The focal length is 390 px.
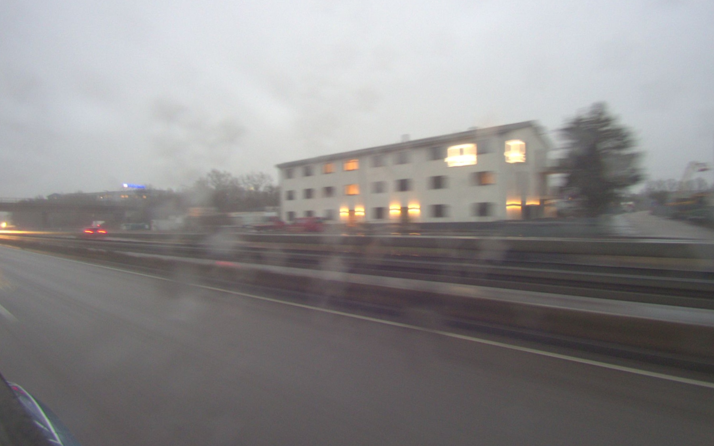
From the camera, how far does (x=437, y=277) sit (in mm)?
6582

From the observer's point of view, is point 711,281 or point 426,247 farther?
point 426,247

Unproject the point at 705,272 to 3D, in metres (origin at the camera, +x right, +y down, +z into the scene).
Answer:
(4.14, 0.57, 4.69)

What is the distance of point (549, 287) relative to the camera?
5.45m

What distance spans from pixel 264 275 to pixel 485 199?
1187 inches

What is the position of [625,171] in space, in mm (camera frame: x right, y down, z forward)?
(27294, -5132, 40098)

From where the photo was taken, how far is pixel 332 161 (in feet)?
163

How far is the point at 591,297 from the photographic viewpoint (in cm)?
511

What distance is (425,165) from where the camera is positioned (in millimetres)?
41191

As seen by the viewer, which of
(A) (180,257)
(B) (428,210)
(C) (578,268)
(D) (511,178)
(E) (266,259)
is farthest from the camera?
(B) (428,210)

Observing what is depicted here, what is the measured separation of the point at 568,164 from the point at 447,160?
11.1m

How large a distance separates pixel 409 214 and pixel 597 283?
1477 inches

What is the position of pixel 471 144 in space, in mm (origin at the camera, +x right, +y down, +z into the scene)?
(11075, -7329, 38021)

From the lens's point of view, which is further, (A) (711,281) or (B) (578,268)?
(B) (578,268)

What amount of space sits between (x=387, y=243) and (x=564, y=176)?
98.1 feet

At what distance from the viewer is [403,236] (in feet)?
24.1

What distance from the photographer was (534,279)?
5.60 metres

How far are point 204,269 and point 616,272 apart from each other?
36.1ft

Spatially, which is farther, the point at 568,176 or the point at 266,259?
the point at 568,176

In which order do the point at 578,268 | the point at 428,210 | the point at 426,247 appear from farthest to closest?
the point at 428,210, the point at 426,247, the point at 578,268

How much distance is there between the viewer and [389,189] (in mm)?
44302

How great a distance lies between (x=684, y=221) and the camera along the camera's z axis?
4662mm

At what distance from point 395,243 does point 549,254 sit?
2.66 m
